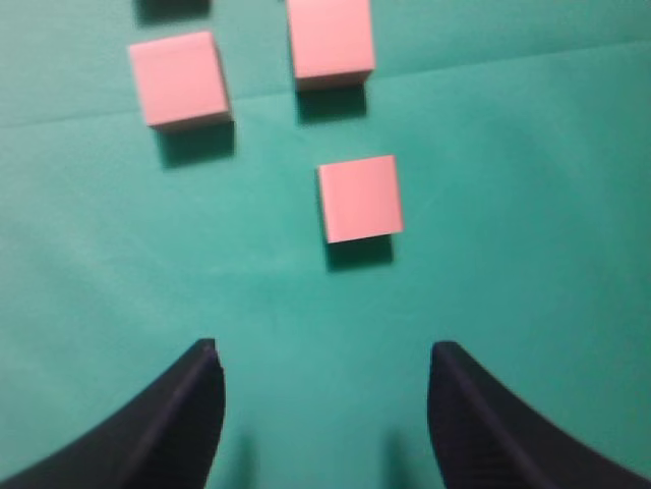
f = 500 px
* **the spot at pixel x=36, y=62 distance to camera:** 20.8 cm
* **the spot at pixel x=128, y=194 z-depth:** 21.6 cm
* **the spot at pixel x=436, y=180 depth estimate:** 22.5 cm
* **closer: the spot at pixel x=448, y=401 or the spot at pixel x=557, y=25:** the spot at pixel x=448, y=401
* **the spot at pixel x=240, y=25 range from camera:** 21.2 cm
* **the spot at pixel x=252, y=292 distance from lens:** 22.4 cm
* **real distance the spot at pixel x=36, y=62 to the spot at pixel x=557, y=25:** 22.3 cm
